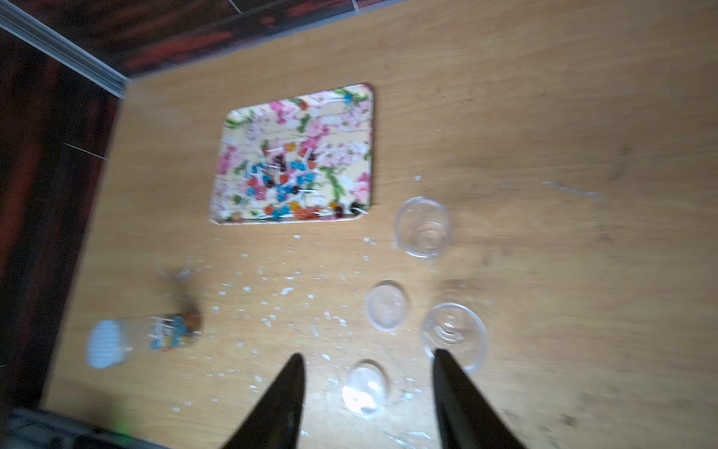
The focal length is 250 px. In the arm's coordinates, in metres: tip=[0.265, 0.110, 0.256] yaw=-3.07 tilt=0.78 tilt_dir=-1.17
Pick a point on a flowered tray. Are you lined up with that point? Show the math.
Flowered tray: pixel (295, 148)
Where the gripper would land if it went straight down: (422, 316)
Offset right in the picture: about -0.203 m
Offset up in the picture: about 0.251 m
Picture right, in the arm's axes = (cos(yaw), sin(yaw)) = (cos(-3.07), sin(-3.07)) = (-0.997, -0.072)
Picture up, in the arm's axes = (-sin(yaw), cos(yaw)) = (0.072, -0.997)
Move = offset right * picture right + offset up * picture up = -0.203 * (-0.997, -0.072) + 0.251 * (0.072, -0.997) = (0.220, -0.236) m
New position = tip + move = (0.265, 0.110) + (0.220, -0.236) = (0.485, -0.126) m
Distance to move = sqrt(0.220^2 + (-0.236)^2) = 0.323 m
Lined up (within 0.02 m)? 0.323 >= 0.02, so no
